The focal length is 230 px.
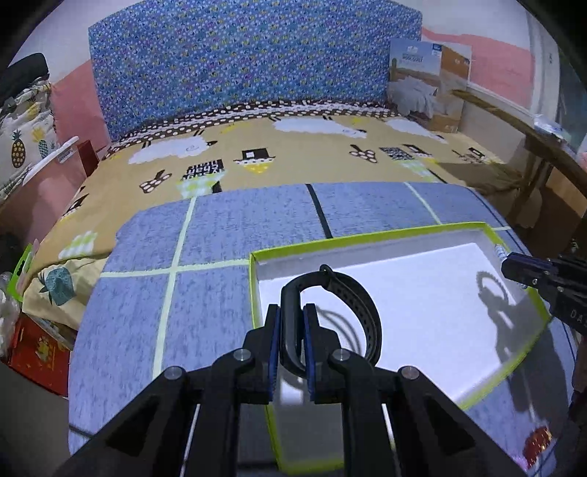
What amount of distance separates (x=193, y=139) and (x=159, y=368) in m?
0.782

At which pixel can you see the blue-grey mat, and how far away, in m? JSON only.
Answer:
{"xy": [220, 301], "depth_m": 0.176}

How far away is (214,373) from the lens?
2.46 inches

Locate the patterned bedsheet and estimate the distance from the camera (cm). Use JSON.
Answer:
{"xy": [257, 154], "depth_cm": 55.0}

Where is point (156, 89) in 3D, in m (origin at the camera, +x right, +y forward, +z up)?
(-0.690, 0.782, 0.838)

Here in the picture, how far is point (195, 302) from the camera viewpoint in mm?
175

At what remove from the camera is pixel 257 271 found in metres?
0.179

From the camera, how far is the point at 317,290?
0.181 meters

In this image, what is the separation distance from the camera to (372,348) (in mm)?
105

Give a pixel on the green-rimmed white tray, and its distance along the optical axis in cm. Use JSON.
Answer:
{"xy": [367, 237], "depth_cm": 18.4}

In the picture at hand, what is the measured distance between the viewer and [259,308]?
6.45 inches

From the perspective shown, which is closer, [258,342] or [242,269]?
[258,342]

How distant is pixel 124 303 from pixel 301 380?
0.170 meters

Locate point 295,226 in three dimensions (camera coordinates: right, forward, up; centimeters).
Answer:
(0.6, 23.7, 2.7)

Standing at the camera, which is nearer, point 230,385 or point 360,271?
point 230,385

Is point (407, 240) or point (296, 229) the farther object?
point (296, 229)

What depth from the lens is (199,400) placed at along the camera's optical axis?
0.196 ft

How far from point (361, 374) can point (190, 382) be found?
0.187 feet

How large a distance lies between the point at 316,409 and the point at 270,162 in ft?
1.674

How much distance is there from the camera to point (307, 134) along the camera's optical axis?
2.223 ft
